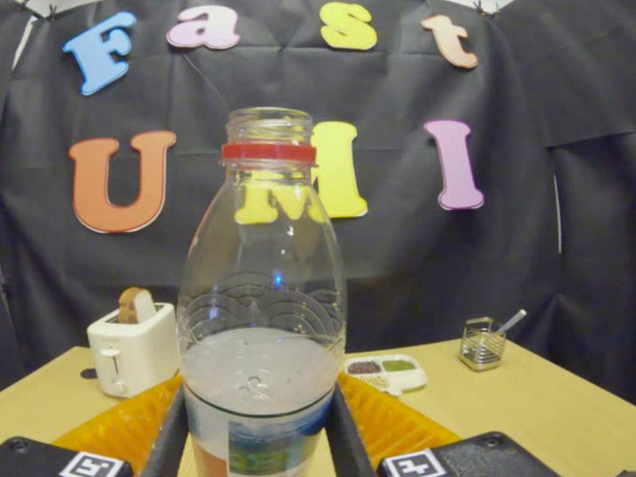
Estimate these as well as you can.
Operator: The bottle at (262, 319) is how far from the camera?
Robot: 9.3 cm.
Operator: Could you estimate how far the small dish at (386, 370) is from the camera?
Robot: 63.8 cm.
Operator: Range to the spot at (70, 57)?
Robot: 70.4 cm.
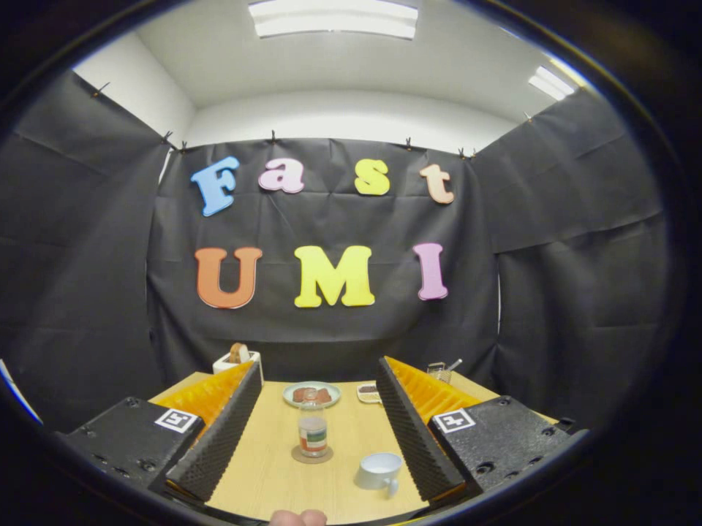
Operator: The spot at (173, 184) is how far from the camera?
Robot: 91.5 cm.
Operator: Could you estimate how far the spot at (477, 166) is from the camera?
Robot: 123.2 cm.
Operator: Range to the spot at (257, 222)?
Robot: 100.6 cm.
